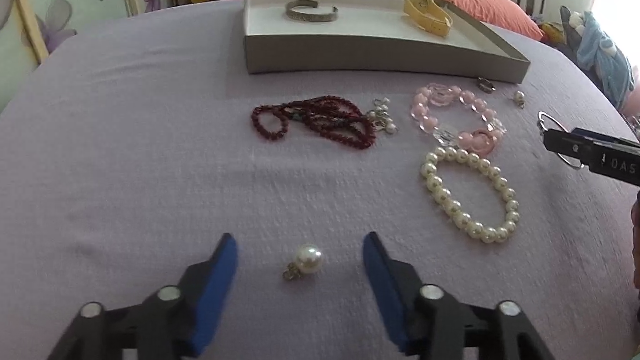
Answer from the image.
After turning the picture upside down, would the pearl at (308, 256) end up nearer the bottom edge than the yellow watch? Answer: No
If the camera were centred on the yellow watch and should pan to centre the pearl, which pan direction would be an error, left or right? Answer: Right
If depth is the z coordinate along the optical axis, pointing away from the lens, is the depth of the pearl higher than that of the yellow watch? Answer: No
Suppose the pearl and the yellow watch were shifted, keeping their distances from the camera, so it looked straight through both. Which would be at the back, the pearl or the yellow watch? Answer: The yellow watch
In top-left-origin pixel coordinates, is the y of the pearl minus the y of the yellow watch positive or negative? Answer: Positive
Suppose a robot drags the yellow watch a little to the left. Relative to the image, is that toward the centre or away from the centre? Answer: Toward the centre
